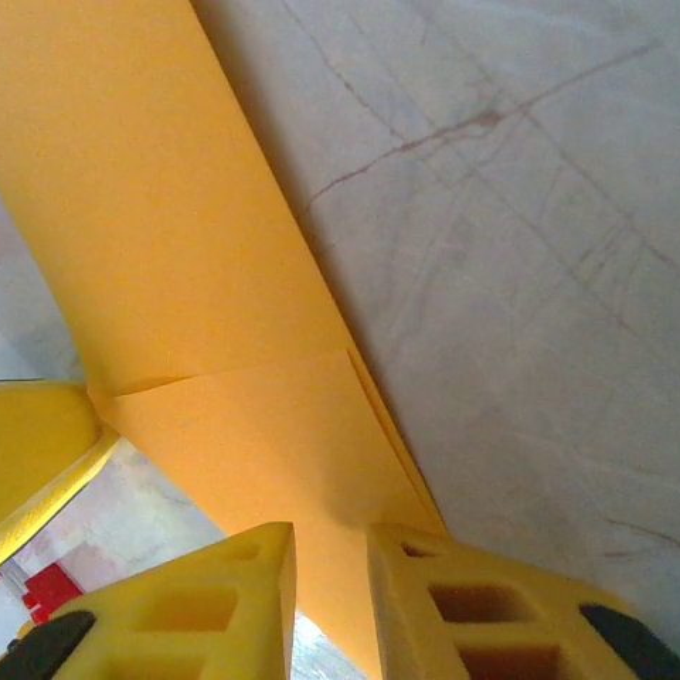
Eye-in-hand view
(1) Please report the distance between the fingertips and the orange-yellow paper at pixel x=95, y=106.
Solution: About 0.086 meters.
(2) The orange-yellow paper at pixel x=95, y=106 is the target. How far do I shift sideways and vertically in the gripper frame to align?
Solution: Left: 0.041 meters, up: 0.067 meters.
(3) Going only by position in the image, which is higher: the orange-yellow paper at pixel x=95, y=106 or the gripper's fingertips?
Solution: The orange-yellow paper at pixel x=95, y=106.
